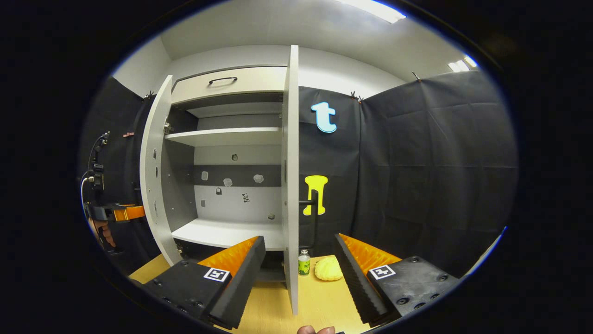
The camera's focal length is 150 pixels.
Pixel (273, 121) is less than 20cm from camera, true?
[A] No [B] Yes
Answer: A
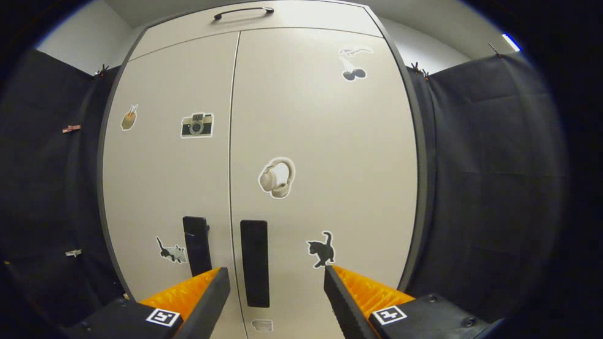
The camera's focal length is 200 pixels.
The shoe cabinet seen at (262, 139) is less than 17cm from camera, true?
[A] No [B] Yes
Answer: A
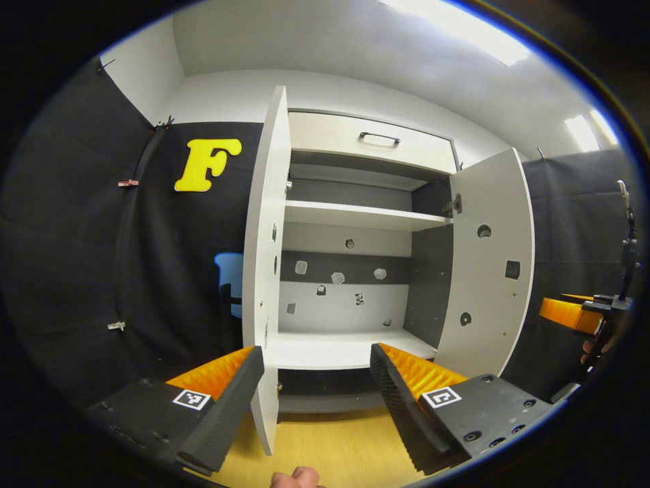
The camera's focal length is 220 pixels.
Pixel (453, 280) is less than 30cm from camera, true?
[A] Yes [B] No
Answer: B
